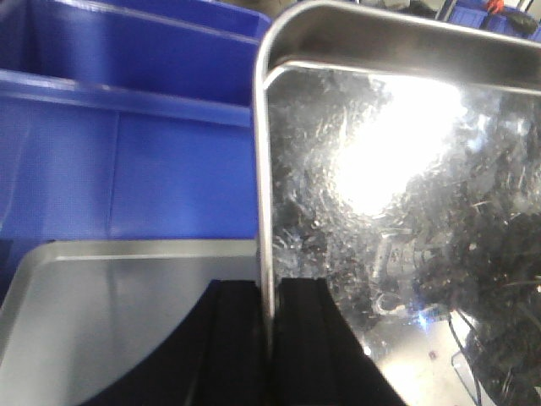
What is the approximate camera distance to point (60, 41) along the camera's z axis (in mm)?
593

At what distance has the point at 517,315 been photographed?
0.208m

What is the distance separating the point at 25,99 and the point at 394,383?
1.005ft

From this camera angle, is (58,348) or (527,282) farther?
(58,348)

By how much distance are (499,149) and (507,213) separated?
31 millimetres

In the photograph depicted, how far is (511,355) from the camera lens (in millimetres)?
209

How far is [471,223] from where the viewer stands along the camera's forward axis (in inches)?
7.34

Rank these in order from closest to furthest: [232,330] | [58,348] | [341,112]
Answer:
[232,330]
[341,112]
[58,348]

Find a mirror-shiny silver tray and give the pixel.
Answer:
(381, 168)

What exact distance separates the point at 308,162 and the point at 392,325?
3.01 inches

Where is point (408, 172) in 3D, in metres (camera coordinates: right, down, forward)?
(0.061, -0.005, 0.172)

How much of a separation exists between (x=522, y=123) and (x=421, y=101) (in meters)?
0.067

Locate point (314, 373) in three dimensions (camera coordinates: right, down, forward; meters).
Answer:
(0.009, 0.032, 0.073)

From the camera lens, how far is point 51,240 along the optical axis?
402 mm

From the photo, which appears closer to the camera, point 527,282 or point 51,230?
point 527,282

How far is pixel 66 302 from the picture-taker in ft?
1.202

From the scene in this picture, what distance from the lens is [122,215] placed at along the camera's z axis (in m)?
0.408

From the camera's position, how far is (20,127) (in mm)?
325
